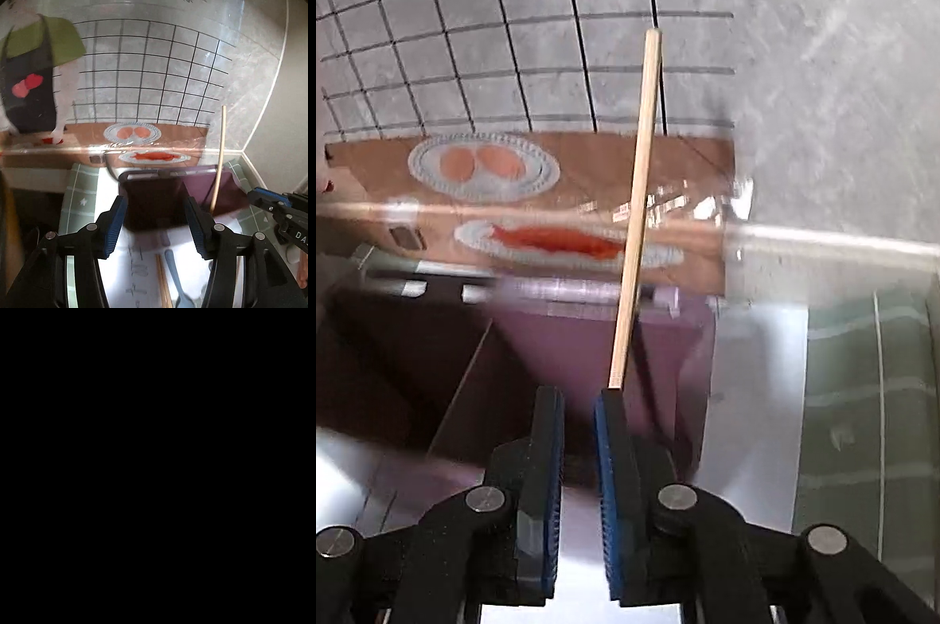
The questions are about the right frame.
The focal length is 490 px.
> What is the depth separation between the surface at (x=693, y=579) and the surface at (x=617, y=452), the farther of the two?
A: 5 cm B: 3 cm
B
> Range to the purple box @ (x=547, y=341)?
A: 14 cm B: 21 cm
B
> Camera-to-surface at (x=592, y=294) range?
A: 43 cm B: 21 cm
B
